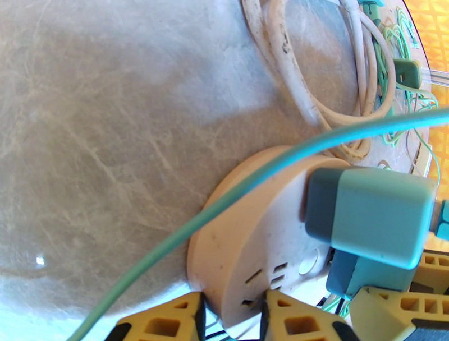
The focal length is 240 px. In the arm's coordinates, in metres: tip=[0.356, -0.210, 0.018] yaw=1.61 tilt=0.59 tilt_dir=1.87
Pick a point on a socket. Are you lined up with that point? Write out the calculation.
Socket: at (256, 248)
Going straight down, the gripper lands at: (233, 295)
Gap right in the picture ~ 0.004 m
Gap up in the picture ~ 0.029 m
Picture right, in the arm's axes = (cos(yaw), sin(yaw)) = (cos(1.61), sin(1.61)) = (-0.039, 0.999)
Picture up, in the arm's axes = (-sin(yaw), cos(yaw)) = (-0.999, -0.039)
Move = gap right * picture right + gap up * picture up = 0.004 * (-0.039, 0.999) + 0.029 * (-0.999, -0.039) = (-0.029, 0.003) m
Goal = tip + move = (0.356, -0.210) + (-0.029, 0.003) = (0.327, -0.207) m
Length of the move = sqrt((-0.029)**2 + 0.003**2) = 0.029 m
Lined up (within 0.02 m)? 0.029 >= 0.02, so no
